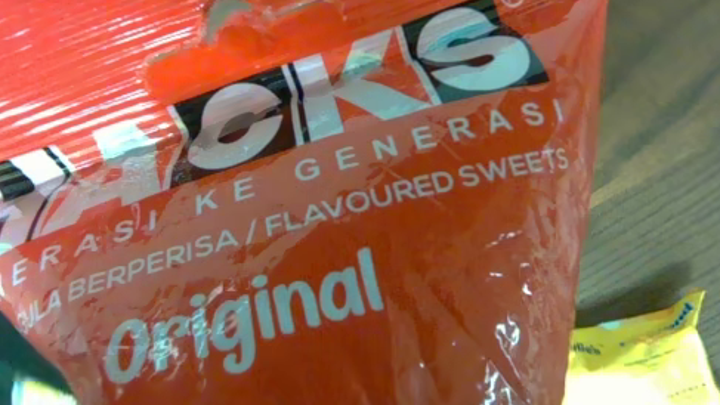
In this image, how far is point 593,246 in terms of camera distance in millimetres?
191

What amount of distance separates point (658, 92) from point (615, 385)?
0.116m

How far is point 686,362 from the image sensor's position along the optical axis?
16.1cm

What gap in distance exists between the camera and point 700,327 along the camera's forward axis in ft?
0.600

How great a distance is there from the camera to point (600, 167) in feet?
0.627

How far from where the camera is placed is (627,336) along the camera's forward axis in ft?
0.576

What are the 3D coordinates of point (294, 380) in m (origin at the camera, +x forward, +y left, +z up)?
(0.057, 0.008, -0.021)

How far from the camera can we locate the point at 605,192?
191 mm

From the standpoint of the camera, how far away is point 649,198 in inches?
7.36

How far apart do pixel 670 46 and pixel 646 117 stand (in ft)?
0.096

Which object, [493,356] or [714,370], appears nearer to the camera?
[493,356]

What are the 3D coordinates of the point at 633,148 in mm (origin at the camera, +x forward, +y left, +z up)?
(189, -111, 22)

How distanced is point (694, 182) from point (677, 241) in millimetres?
24

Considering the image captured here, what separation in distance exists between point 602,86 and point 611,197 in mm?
45

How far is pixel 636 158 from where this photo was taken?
188 millimetres

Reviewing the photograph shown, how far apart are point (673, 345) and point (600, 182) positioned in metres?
0.067

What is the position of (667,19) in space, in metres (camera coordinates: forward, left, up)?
(0.186, -0.123, 0.073)

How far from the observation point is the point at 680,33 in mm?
185

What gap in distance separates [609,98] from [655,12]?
0.124 ft

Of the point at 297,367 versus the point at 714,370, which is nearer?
the point at 297,367
